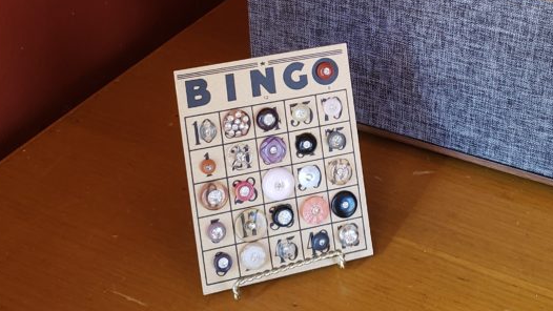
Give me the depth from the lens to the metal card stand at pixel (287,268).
about 90.4cm
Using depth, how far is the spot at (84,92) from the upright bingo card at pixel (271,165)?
about 27.6cm
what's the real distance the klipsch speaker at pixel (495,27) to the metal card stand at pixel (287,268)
about 23.0cm
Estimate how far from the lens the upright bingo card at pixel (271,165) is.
about 91.0cm
